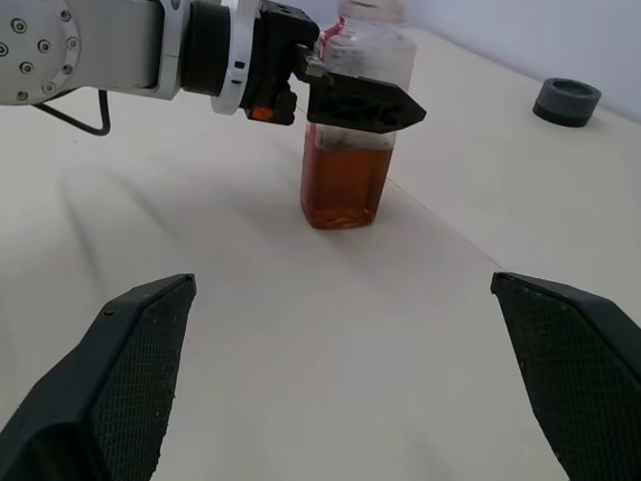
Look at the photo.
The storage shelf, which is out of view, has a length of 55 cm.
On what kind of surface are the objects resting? A plain white tabletop
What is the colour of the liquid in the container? Reddish-brown
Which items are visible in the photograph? A bottle of liquid, a robotic arm with a gripper, a dark round cap-like object, and two gripper fingers in the foreground
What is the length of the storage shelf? The storage shelf is 55 cm long.
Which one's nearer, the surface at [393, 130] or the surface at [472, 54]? surface at [393, 130]
